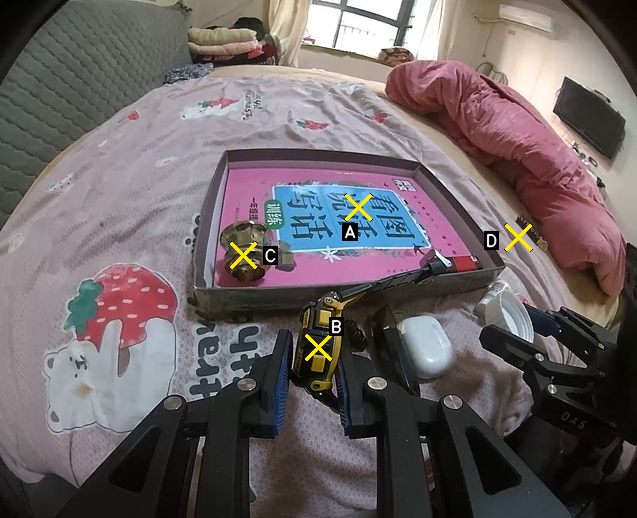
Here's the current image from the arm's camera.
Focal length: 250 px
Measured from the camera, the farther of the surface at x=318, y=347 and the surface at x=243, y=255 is the surface at x=243, y=255.
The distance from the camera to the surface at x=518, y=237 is 325 mm.
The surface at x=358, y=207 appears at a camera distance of 281 mm.
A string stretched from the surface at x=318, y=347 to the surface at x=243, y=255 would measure 105 mm.
